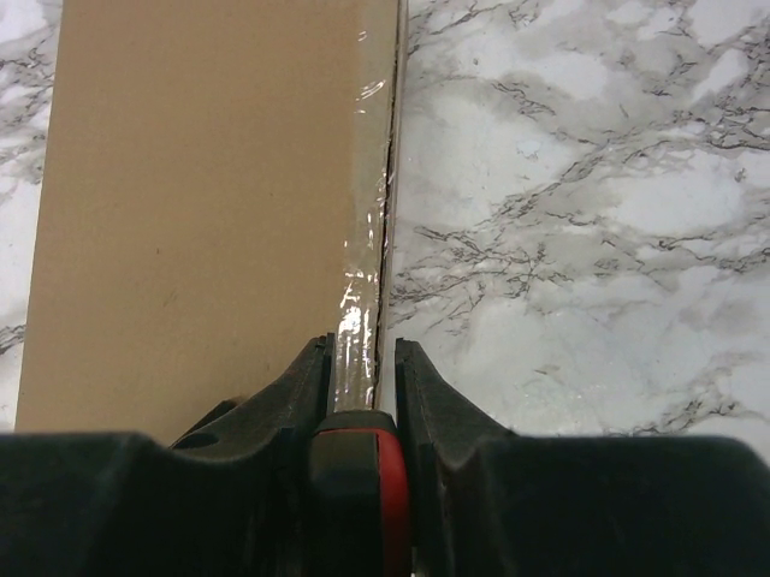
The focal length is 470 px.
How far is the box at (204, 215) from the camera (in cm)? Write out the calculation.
True size: about 17.9 cm
Edge pixels: (41, 203), (387, 229)
Apparent size = sqrt((387 - 41)^2 + (229 - 203)^2) = 347 px
Distance = focal length * true size / apparent size = 470 * 17.9 / 347 = 24.2 cm
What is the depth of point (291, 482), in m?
0.079
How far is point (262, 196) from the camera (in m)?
0.233
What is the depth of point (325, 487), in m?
0.080
